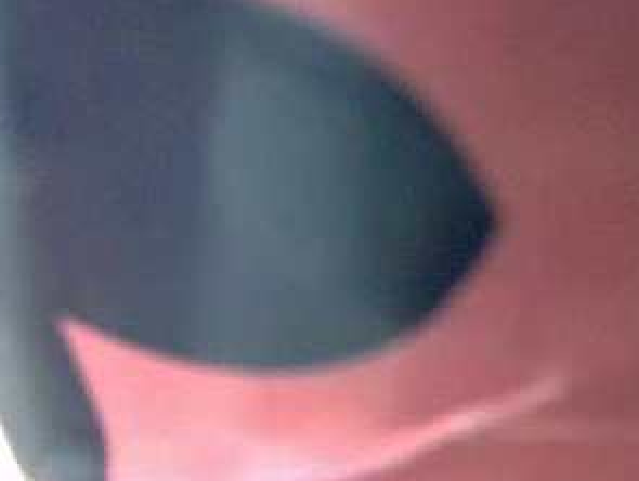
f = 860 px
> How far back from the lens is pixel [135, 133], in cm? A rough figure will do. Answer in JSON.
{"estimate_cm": 5}
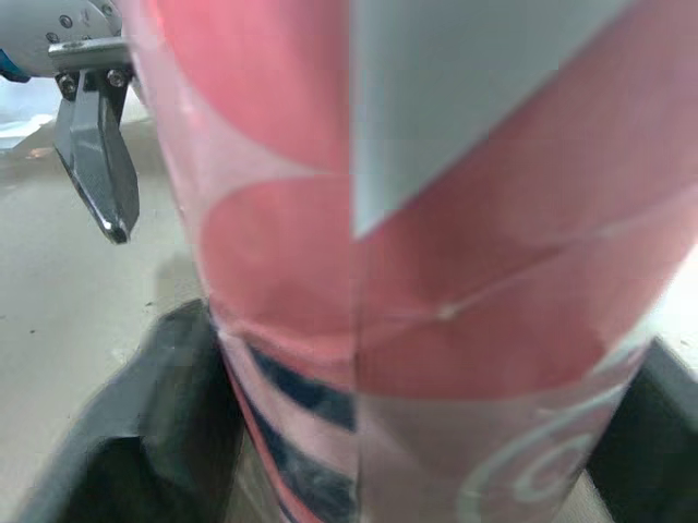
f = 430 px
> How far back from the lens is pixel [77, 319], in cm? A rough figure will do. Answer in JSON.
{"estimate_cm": 12}
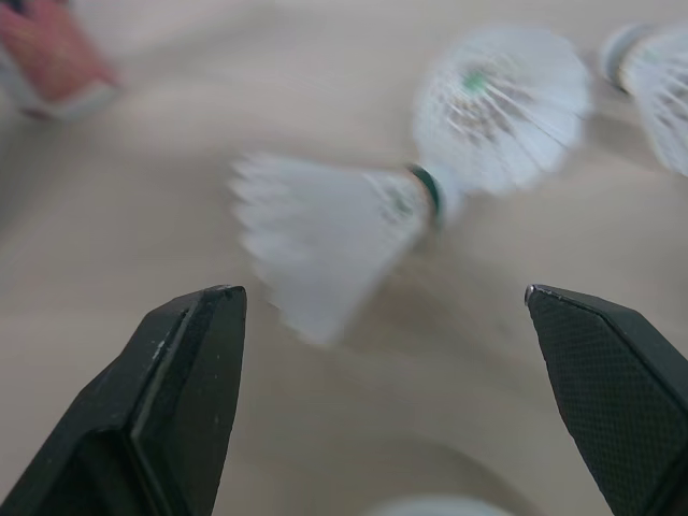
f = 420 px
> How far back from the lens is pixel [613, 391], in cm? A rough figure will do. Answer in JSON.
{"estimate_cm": 7}
